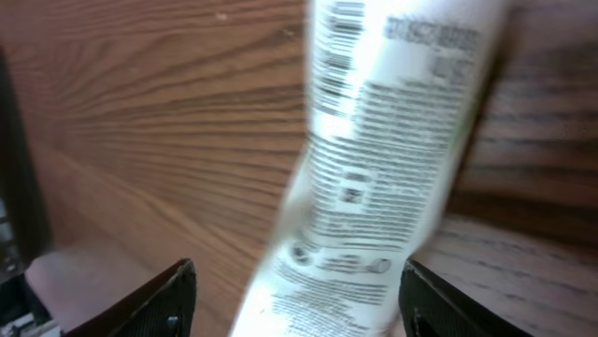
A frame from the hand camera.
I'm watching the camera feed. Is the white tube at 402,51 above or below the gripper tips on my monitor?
above

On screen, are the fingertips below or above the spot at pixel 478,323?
above

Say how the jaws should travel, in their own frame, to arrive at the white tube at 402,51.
0.029 metres right, 0.066 metres up, 0.017 metres forward

